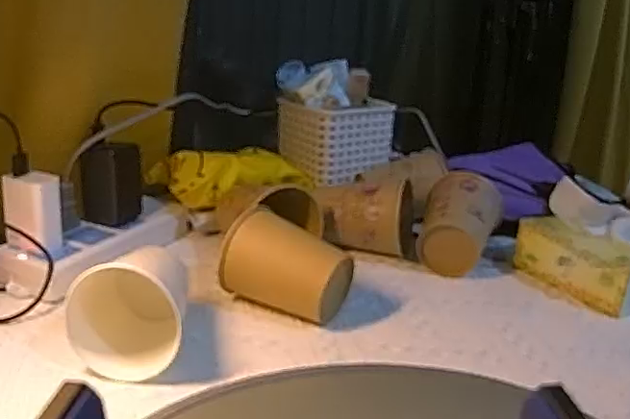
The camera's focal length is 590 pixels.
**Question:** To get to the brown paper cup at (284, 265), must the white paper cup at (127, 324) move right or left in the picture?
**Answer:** right

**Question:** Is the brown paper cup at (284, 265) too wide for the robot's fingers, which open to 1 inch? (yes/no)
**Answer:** yes

